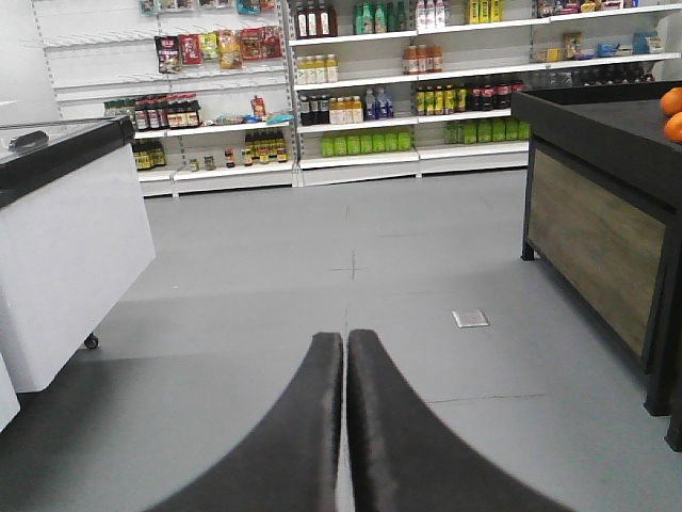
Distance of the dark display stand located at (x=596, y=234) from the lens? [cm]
167.7 cm.
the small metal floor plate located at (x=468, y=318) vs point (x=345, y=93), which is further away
Point (x=345, y=93).
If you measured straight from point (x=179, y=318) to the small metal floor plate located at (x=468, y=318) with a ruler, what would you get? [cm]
115.7 cm.
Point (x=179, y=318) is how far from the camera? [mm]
2171 mm.
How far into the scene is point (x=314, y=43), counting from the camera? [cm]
367.8 cm.
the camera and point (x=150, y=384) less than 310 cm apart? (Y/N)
Y.
